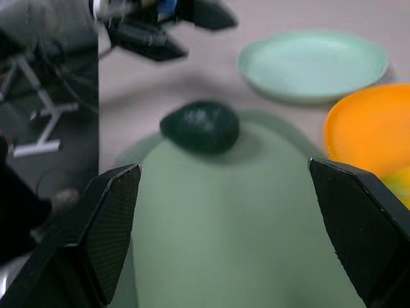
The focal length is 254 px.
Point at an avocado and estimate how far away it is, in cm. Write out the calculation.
Position in the image: (200, 126)
Edges: (159, 127), (240, 127)
Size in pixels = 240 - 159 = 81 px
Real size ~ 7.9 cm
Distance from the camera = focal length * real size / size in pixels = 254 * 7.9 / 81 = 24.8 cm
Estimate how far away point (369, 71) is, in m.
0.31
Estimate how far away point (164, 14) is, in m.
0.25
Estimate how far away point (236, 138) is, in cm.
24.4
